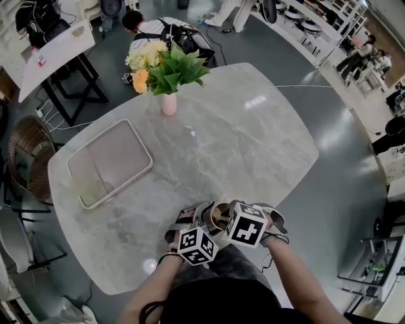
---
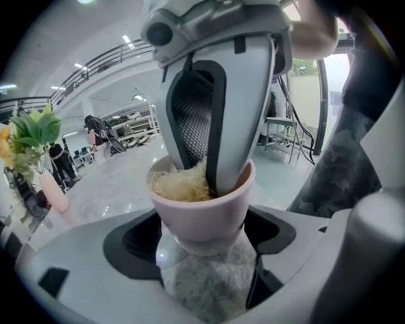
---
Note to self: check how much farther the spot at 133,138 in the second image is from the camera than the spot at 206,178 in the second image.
250.6 cm.
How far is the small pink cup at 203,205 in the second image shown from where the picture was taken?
4.2 cm.
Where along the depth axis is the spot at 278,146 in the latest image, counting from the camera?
197.9 cm.
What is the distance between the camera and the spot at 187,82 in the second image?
7.5 cm.
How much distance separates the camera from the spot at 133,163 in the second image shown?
35.3 cm.
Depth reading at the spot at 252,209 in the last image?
7.0 cm.
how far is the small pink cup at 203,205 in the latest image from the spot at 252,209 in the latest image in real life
5.4 cm.
